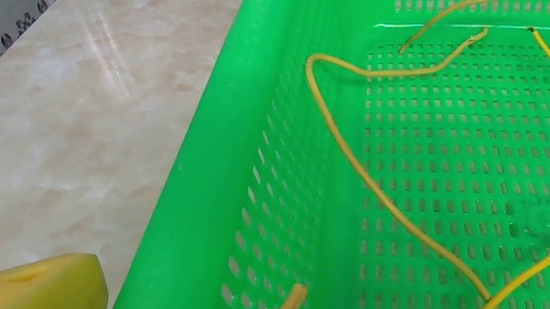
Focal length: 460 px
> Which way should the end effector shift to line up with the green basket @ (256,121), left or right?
left
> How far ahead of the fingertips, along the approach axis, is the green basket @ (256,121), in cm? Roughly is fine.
6
